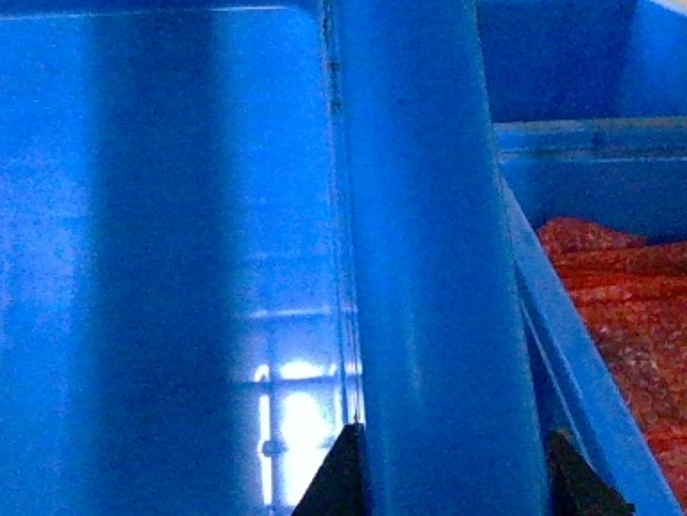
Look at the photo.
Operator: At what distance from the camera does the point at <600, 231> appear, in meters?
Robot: 0.466 m
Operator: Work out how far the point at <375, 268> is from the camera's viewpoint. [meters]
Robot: 0.076 m
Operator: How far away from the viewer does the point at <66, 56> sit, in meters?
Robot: 0.269 m
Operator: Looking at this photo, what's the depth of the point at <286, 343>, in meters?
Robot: 0.230 m
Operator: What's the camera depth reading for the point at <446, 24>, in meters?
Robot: 0.086 m
